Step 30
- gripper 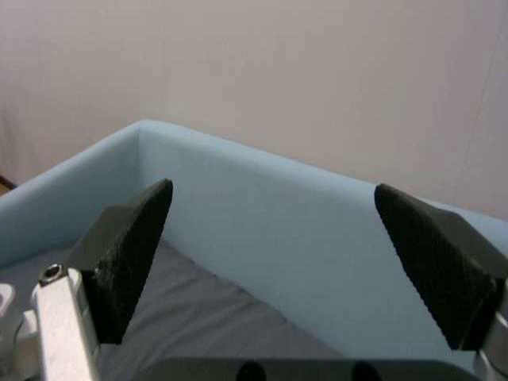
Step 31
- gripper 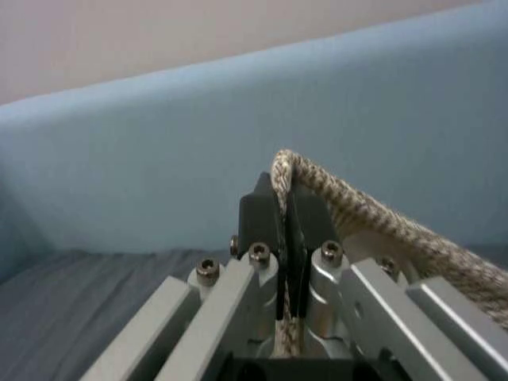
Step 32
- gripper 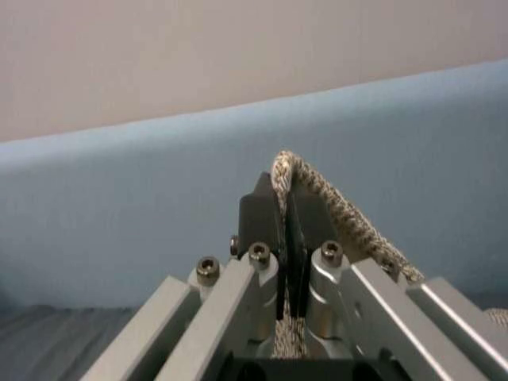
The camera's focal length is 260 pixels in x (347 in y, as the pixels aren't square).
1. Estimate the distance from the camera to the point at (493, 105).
~486 mm
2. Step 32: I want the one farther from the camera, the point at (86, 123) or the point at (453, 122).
The point at (86, 123)
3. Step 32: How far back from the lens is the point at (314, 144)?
~549 mm
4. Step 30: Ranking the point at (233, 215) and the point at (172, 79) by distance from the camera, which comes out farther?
The point at (172, 79)
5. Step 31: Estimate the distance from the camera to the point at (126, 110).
~632 mm
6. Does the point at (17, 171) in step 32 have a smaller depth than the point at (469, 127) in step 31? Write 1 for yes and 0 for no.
0
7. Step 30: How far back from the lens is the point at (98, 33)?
~1323 mm
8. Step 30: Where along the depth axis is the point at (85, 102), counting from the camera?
~1476 mm
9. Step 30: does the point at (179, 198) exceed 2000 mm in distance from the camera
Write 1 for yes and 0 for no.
0
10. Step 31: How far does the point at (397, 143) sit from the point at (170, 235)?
~611 mm
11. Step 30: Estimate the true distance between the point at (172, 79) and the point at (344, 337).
~1020 mm
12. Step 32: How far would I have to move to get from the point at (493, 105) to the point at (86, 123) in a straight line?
~988 mm
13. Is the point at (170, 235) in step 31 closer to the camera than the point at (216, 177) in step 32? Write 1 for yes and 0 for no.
0
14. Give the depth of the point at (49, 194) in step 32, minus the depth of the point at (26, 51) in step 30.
-1051 mm
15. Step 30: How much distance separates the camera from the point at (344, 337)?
~761 mm
